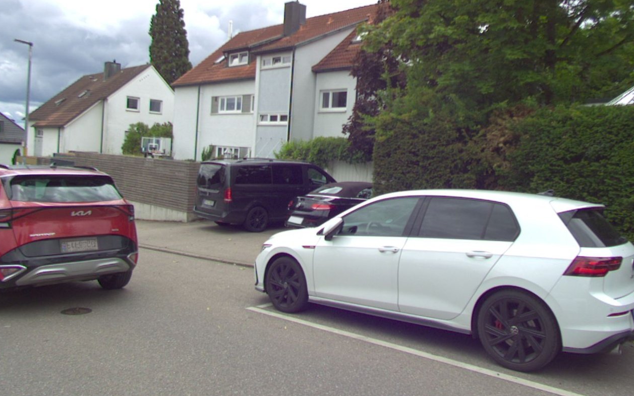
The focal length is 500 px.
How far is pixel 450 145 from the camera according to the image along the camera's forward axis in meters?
8.92

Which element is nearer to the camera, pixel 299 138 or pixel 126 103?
pixel 299 138

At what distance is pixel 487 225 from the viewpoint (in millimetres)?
4390

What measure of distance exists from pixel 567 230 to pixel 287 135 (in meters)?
18.7

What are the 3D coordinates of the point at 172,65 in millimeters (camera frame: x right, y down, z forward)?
(-17717, -15774, 60700)

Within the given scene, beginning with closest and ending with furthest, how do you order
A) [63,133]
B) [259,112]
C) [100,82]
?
[259,112] → [63,133] → [100,82]

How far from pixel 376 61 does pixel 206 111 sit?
1618cm

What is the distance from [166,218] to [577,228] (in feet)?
13.1

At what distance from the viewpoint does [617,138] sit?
23.3 feet

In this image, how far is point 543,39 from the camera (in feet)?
27.3

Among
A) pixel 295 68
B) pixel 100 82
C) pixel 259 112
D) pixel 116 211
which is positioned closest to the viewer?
pixel 116 211

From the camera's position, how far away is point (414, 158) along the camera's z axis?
9.32 m

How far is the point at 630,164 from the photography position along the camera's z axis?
7.00 meters

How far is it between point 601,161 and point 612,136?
14.7 inches

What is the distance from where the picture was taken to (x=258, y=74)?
2359 cm

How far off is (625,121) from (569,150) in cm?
82

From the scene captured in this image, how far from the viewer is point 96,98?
126 feet

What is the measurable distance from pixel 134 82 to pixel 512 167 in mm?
35705

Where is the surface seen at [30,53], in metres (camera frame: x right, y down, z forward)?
(-10.06, -4.93, 17.43)

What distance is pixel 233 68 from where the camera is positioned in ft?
94.2

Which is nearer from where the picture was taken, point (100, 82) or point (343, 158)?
point (343, 158)

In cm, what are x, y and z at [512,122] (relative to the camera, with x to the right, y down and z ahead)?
(327, -123, 834)
